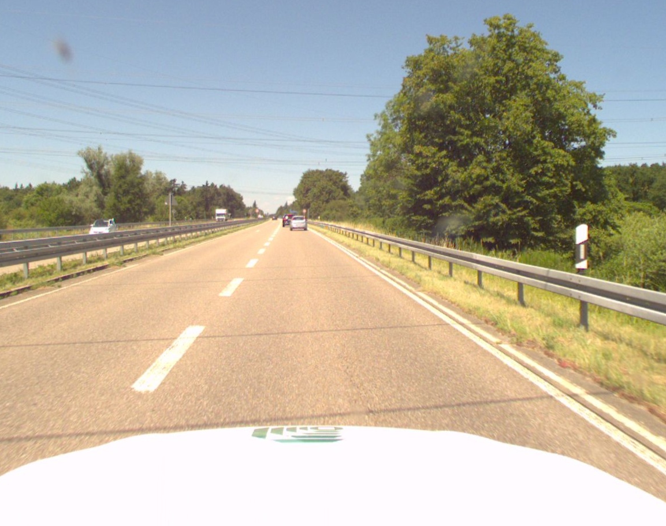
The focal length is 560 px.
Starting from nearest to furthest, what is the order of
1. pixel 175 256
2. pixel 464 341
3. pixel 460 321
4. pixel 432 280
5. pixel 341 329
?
pixel 464 341 → pixel 341 329 → pixel 460 321 → pixel 432 280 → pixel 175 256

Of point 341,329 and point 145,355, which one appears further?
point 341,329

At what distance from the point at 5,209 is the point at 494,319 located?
58.0 metres

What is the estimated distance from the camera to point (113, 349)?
21.1ft

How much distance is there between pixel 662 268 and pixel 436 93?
53.1 feet

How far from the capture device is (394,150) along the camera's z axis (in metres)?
33.0

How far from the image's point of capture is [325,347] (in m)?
6.56

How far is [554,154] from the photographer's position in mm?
23879

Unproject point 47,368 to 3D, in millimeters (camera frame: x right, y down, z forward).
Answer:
(-2916, 1058, 5618)

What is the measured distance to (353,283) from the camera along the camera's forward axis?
12.5 m

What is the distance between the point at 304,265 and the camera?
1697 centimetres

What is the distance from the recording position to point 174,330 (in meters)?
7.47

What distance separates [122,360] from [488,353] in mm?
3932

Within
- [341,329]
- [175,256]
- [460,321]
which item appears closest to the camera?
[341,329]

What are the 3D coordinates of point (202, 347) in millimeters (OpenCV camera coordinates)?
(-1531, 961, 6543)

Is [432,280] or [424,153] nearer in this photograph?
[432,280]

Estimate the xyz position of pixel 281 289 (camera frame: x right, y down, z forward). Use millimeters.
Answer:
(-1085, 521, 11539)

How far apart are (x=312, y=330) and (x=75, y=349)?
9.52 ft

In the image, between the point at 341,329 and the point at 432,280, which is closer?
the point at 341,329

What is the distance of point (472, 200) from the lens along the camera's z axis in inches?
1080

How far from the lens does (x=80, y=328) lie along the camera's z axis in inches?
303

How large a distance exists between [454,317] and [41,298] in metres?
7.64

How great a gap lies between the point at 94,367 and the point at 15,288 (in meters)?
7.18
